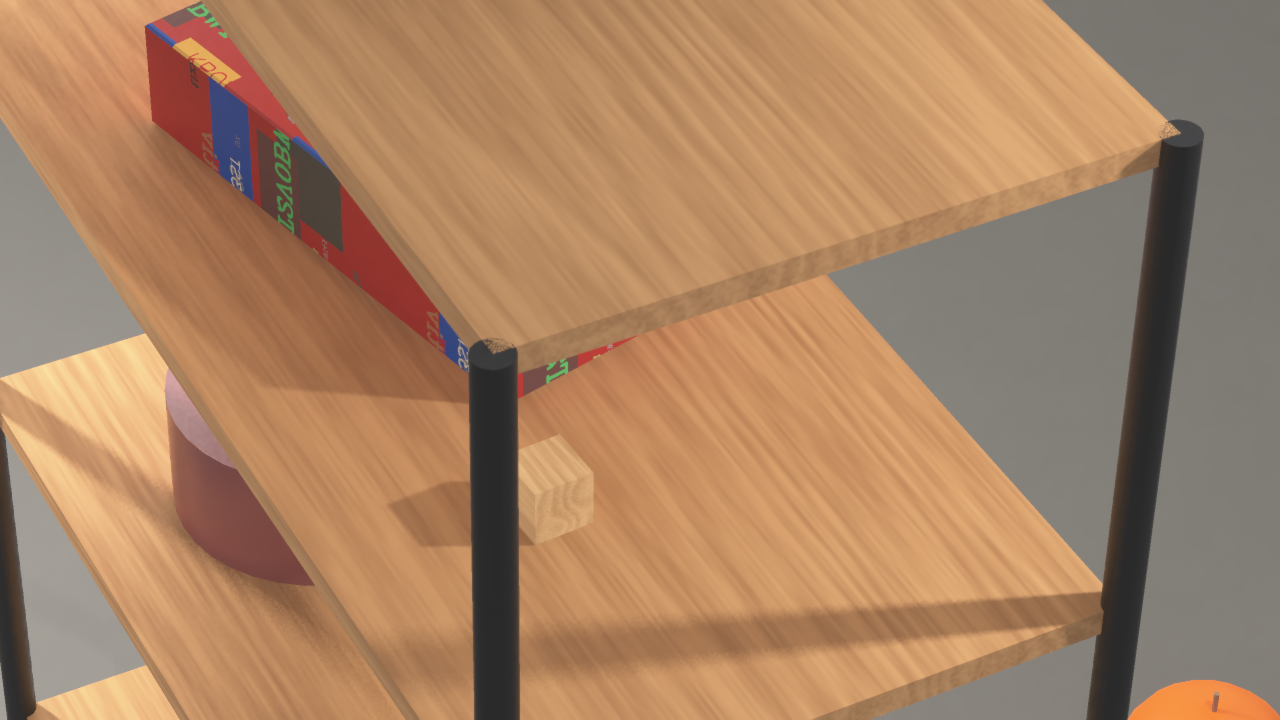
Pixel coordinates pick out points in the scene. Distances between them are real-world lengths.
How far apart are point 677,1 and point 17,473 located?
938 millimetres

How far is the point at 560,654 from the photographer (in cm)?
111.9

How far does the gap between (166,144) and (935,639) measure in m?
0.330

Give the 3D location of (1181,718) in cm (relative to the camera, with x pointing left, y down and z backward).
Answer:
(-23.4, 15.5, -172.3)

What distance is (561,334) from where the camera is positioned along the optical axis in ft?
3.167

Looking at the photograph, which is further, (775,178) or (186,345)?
(186,345)

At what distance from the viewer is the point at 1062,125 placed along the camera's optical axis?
40.65 inches

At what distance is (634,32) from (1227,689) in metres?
0.760

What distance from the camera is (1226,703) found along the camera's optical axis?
172.8cm

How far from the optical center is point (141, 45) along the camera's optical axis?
1.342 m

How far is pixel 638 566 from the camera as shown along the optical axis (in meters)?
1.147

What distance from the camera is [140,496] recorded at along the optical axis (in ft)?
4.651

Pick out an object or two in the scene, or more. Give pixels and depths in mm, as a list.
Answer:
- cube (553, 490): 1144 mm

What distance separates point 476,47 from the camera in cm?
105.5

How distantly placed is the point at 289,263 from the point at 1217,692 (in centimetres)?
61.4

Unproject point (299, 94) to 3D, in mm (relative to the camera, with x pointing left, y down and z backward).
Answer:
(89, -69, -1038)

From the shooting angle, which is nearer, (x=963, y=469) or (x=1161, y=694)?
(x=963, y=469)
